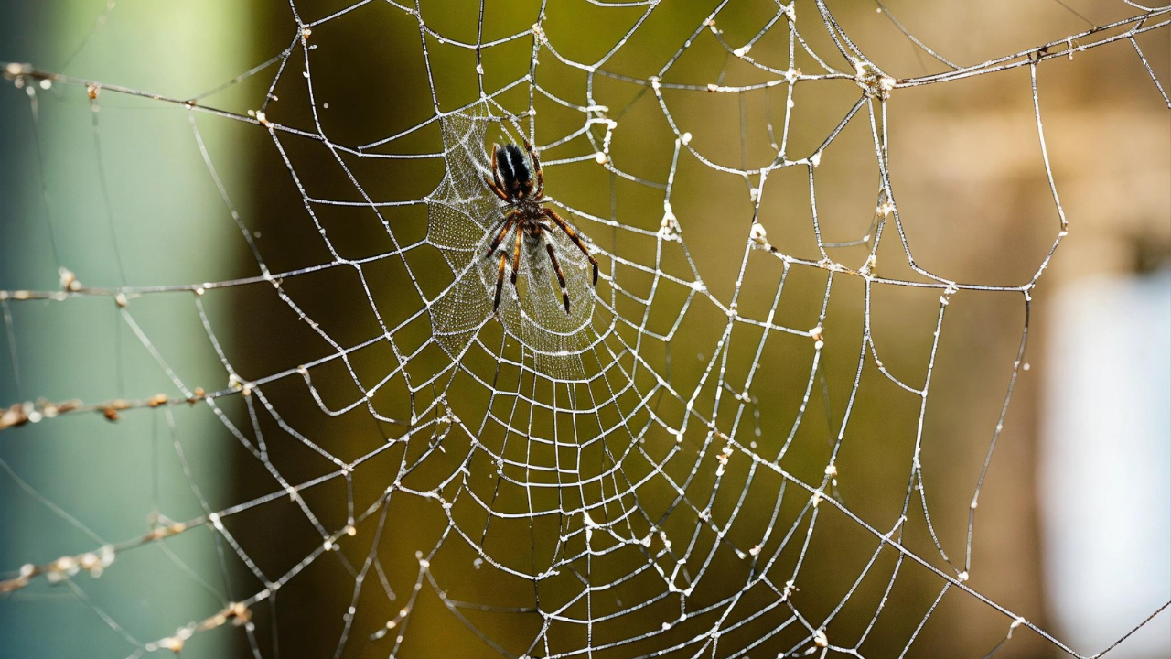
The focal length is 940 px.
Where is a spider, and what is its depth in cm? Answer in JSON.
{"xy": [526, 212], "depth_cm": 15.1}
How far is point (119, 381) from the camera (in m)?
0.168
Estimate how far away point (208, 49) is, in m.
0.182
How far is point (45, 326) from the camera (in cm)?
16.0
